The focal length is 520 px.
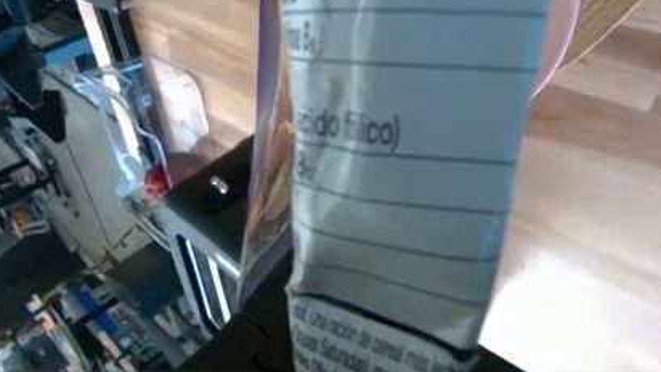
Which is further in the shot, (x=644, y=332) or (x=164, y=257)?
(x=164, y=257)

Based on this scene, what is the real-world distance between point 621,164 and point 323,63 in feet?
1.05

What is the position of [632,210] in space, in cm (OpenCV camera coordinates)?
(18.7, 1.5, 34.2)

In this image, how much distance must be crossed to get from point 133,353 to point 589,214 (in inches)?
168.73

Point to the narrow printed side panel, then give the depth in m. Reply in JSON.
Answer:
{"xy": [376, 355], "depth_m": 0.062}

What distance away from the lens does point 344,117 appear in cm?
6.2

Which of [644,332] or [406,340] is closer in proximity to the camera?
[406,340]

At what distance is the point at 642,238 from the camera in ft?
1.14

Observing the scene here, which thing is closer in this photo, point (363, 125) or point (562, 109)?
point (363, 125)

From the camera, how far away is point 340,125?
6.3 centimetres

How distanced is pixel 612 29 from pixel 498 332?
294 mm

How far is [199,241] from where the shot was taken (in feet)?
1.46

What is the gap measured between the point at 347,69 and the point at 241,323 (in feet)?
0.12

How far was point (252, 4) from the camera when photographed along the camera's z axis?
0.50 metres

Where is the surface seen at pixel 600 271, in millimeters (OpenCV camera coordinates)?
(187, 60, 382)

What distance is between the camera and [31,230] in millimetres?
4890

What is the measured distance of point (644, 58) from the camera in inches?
11.53

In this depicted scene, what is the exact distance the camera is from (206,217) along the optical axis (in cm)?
43.9
